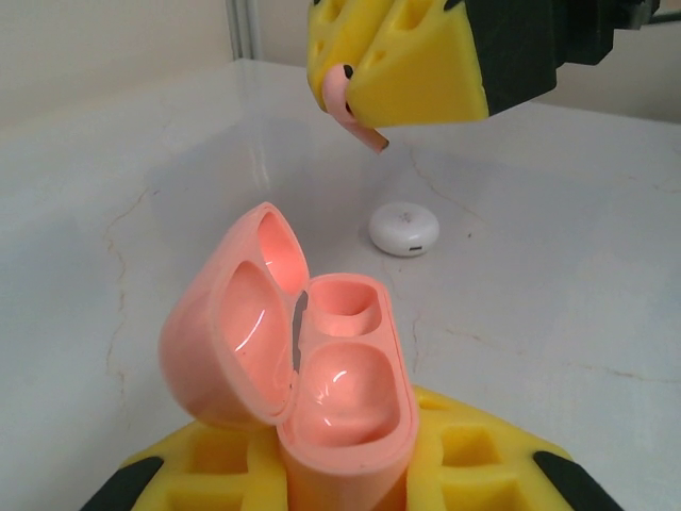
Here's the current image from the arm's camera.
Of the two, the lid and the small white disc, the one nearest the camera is the lid.
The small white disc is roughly 5 cm across.
